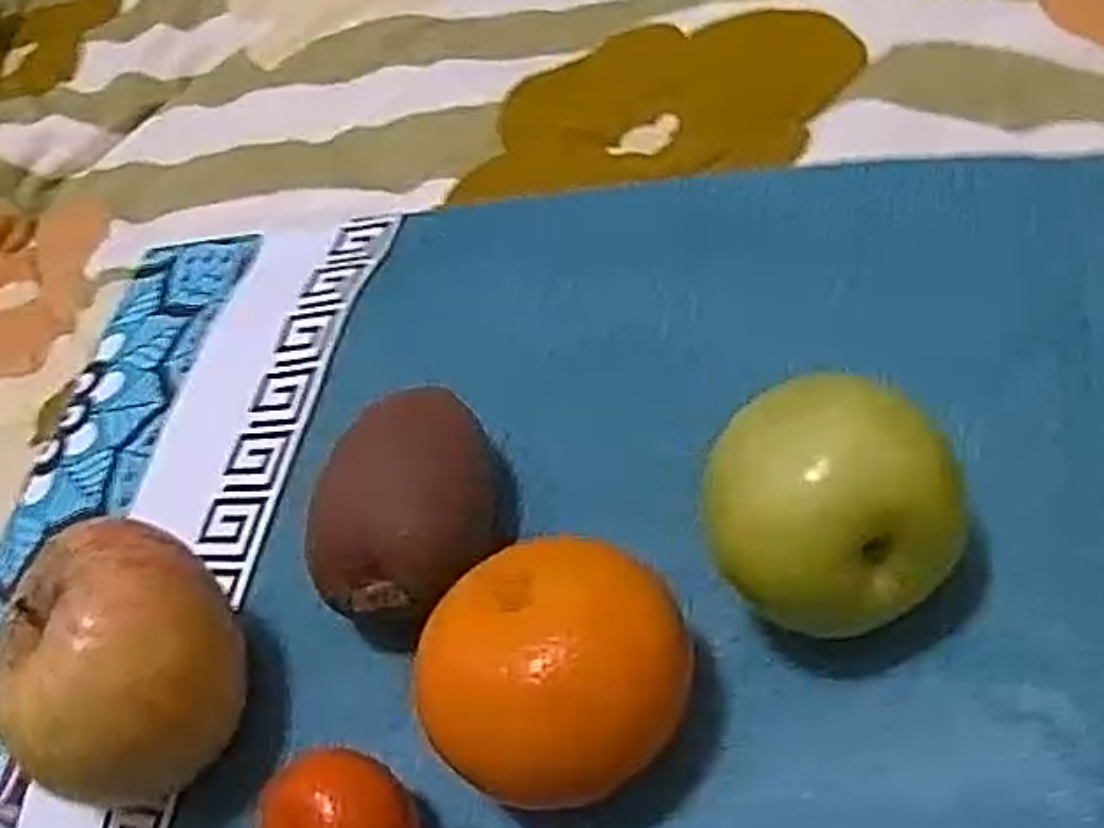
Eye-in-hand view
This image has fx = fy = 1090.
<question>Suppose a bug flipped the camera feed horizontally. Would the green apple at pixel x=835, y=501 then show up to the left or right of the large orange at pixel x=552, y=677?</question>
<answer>left</answer>
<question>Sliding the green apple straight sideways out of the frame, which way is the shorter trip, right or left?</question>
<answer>right</answer>
